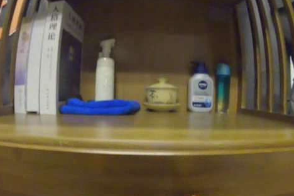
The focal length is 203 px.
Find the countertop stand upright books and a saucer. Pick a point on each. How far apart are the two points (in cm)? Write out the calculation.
Countertop stand upright books: at (49, 59), depth ≈ 34.3 cm
Saucer: at (162, 108), depth ≈ 43.9 cm
Gap across the image ≈ 24.7 cm
Depth gap = 43.9 - 34.3 = 9.6 cm
Total distance = √(gap across the image² + depth gap²) = √(24.7² + 9.6²) = 26.5 cm
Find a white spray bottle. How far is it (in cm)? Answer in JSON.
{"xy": [105, 72], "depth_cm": 45.8}
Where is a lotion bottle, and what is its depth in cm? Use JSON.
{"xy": [200, 88], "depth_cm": 46.8}
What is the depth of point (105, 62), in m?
0.455
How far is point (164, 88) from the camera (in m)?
0.428
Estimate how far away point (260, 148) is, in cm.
16.2
